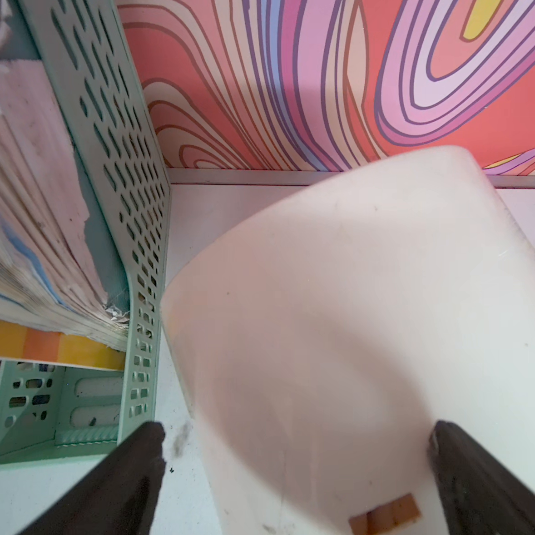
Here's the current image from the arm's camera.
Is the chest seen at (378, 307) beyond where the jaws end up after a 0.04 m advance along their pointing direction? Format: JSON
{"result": false}
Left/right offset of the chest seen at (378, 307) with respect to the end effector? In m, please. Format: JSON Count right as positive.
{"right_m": 0.029}
